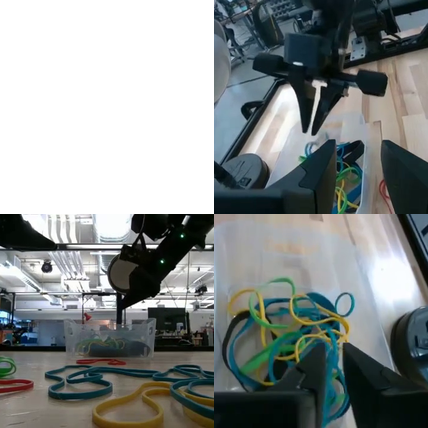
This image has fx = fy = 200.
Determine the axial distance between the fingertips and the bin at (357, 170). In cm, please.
18.0 cm
